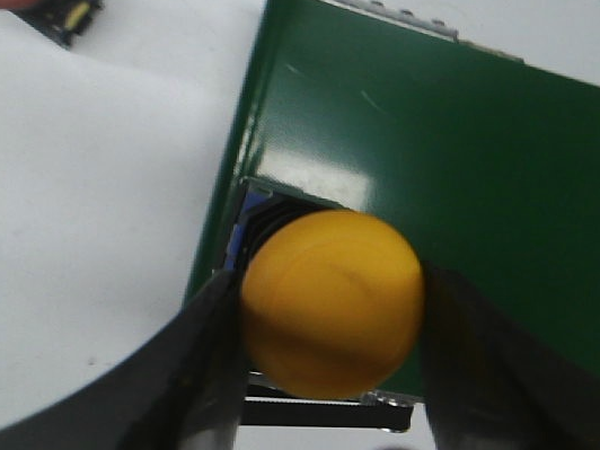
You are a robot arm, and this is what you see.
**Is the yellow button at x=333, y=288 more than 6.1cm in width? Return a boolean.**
False

